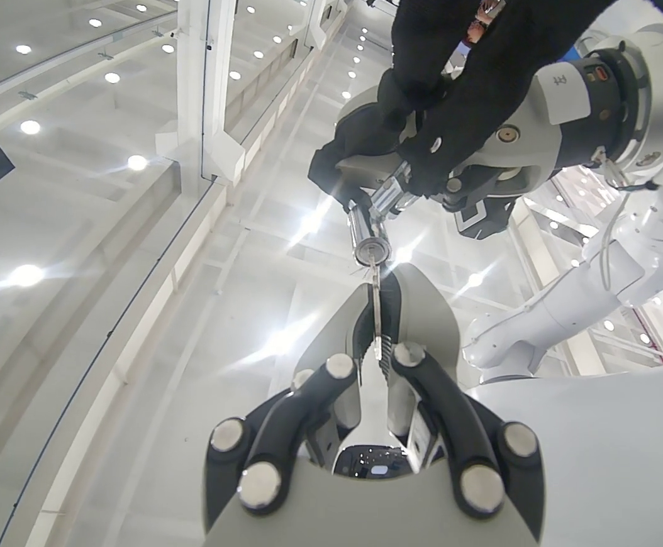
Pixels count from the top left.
Prompt: Distance of the spot at column 256, row 322 relative to the small flat metal key at pixel column 377, row 307?
Response: 3.58 metres

Prompt: Can you tell how far the small flat metal key at pixel column 377, row 307 is from the camera?
Response: 0.11 metres

Prompt: Does the chrome lock at pixel column 371, row 229 appear deeper in the image than the spot at column 311, row 12? (yes/no)
Response: no

Prompt: If you measured from the camera, would the spot at column 256, row 322 or the spot at column 72, row 526 be closer?
Response: the spot at column 72, row 526

Prompt: For the spot at column 445, row 249 and the spot at column 61, row 470, which is farther from the camera?
Response: the spot at column 445, row 249

Prompt: From the camera's point of view, which is nearer: the spot at column 143, row 89 or the spot at column 153, row 417?
Response: the spot at column 153, row 417

Prompt: Give the 3D distance separating the spot at column 61, row 470 and the chrome lock at pixel column 371, row 229.
Response: 3.32 metres

Prompt: Please estimate how far the spot at column 153, row 417 lies from the spot at column 72, row 526.
Response: 0.96 metres

